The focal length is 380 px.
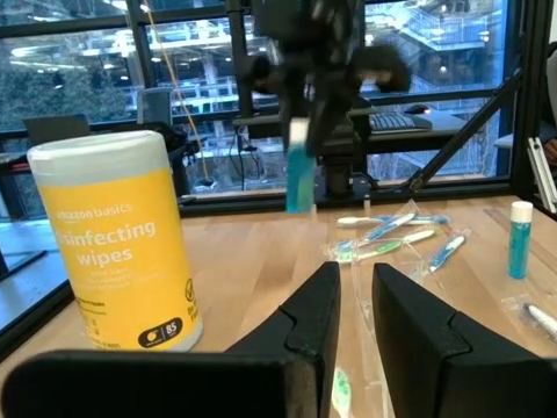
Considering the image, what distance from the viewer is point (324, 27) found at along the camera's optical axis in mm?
334

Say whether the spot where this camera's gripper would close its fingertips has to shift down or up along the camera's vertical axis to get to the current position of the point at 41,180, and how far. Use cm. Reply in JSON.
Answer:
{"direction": "up", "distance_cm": 4.3}

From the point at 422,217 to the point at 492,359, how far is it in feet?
2.08

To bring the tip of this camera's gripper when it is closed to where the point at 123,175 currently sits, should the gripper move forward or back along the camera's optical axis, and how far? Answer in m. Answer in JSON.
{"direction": "forward", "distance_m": 0.209}

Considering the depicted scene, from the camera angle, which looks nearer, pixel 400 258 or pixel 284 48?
pixel 284 48

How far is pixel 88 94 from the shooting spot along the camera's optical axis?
11.679ft

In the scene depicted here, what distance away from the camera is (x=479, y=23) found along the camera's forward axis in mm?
3087

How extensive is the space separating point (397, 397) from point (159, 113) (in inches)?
118.50

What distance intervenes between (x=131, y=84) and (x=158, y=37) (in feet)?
1.60

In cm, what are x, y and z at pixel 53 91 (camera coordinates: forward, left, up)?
(358.2, 199.2, 105.3)

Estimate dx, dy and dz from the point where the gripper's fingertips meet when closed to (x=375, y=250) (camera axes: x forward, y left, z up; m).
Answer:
(0.444, -0.124, -0.042)

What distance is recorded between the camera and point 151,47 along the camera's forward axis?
134.42 inches

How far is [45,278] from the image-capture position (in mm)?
2853

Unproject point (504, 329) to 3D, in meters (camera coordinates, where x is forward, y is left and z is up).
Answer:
(0.348, -0.224, -0.120)

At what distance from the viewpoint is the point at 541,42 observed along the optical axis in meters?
0.61

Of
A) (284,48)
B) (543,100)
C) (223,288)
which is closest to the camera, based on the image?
(284,48)

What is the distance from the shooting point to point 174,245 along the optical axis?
36.6 cm

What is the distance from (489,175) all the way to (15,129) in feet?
13.57

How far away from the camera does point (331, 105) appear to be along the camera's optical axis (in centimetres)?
35.8

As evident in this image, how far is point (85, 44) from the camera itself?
11.328 ft

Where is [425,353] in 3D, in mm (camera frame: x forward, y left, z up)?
(63, -26, -25)

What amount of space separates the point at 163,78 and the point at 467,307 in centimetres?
354.0

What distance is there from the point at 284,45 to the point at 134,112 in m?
3.53

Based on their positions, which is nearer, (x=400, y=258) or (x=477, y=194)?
(x=400, y=258)

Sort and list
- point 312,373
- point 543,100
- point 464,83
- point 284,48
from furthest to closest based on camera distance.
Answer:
point 464,83 > point 543,100 > point 284,48 > point 312,373

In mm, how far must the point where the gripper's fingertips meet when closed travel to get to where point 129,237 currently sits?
266

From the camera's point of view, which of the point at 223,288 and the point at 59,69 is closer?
the point at 223,288
